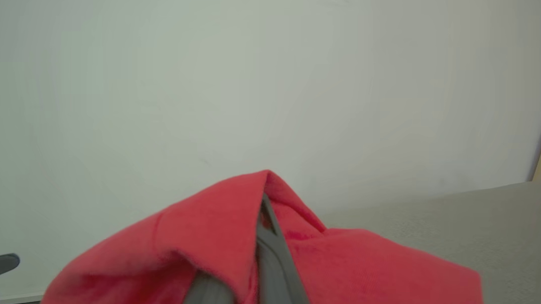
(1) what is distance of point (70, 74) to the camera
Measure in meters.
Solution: 0.553 m
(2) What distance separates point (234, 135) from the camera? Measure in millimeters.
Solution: 685 mm
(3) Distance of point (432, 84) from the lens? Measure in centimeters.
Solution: 81.4 cm
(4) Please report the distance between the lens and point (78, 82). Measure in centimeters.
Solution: 56.0 cm
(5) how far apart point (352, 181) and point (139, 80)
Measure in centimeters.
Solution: 68.9 cm
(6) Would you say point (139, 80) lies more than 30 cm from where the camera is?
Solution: yep
